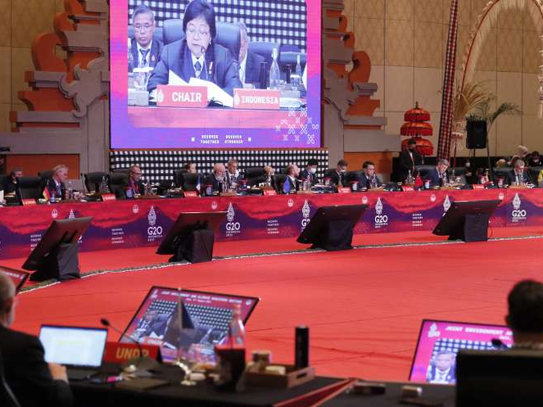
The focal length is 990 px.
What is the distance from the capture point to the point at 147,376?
377 centimetres

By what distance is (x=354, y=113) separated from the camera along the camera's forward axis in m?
18.6

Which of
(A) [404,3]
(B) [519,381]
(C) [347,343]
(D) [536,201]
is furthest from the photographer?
(A) [404,3]

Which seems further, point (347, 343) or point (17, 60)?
point (17, 60)

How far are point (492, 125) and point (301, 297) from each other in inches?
560

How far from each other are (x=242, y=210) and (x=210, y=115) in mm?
3840

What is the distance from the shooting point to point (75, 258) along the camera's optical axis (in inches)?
386

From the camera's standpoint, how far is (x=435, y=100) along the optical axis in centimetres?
2130

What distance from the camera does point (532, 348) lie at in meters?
2.98

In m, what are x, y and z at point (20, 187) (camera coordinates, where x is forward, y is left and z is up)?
(12.13, 3.09, 0.19)

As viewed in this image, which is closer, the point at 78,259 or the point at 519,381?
the point at 519,381

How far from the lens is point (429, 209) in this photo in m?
14.8

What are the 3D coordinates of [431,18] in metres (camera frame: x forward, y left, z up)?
(21.18, -3.41, 3.95)

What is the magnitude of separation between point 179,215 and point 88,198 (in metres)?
1.73

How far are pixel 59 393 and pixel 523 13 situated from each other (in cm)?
2074

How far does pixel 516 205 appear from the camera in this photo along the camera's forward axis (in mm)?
15262

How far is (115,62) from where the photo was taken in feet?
51.0

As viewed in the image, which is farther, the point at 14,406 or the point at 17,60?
the point at 17,60

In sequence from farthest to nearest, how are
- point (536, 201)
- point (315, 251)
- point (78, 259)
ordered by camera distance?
point (536, 201) > point (315, 251) > point (78, 259)

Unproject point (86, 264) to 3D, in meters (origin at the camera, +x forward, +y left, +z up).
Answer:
(10.88, 2.04, -0.67)

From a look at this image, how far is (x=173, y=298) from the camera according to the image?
176 inches

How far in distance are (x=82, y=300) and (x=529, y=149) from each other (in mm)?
16393

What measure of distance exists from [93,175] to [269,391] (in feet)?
32.3
